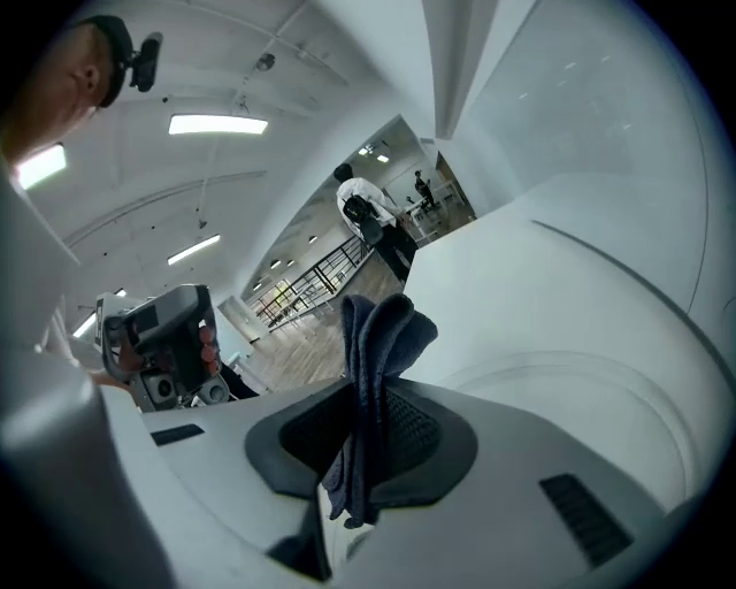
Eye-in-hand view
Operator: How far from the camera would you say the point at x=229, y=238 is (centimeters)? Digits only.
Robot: 428.8
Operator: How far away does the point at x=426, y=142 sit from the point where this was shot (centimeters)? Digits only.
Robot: 215.7
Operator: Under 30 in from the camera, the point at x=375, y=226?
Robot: No
